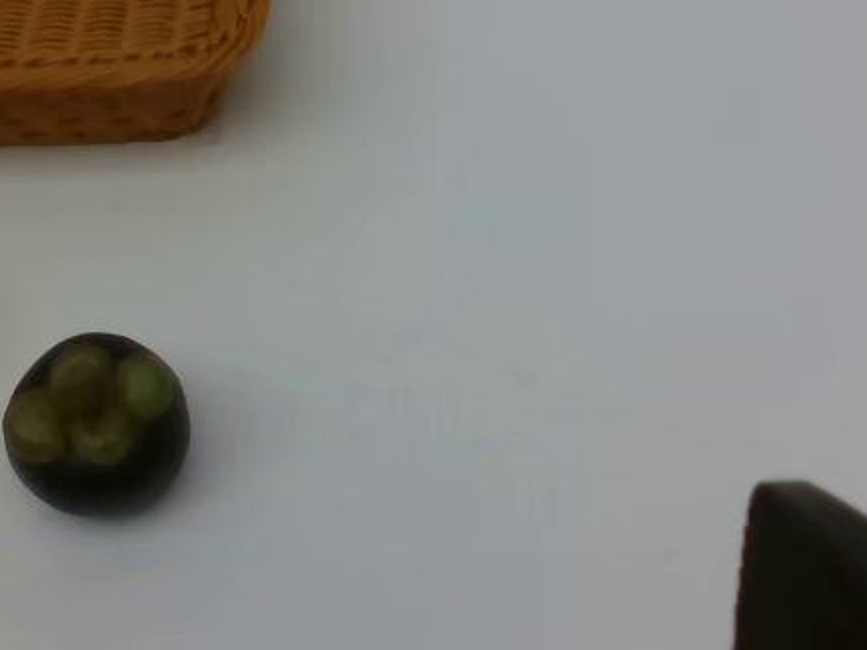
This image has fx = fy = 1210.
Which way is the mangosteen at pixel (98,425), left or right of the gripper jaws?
Left

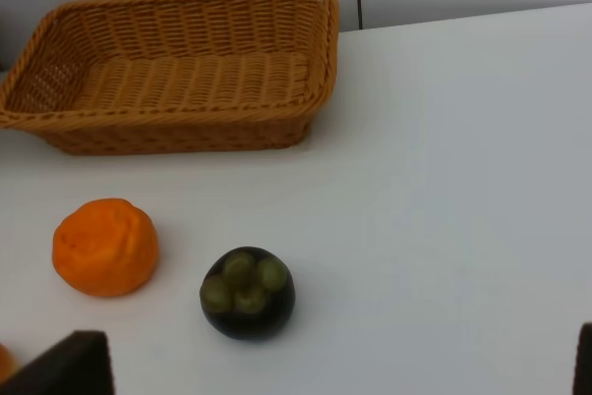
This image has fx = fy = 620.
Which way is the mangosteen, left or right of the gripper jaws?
Left

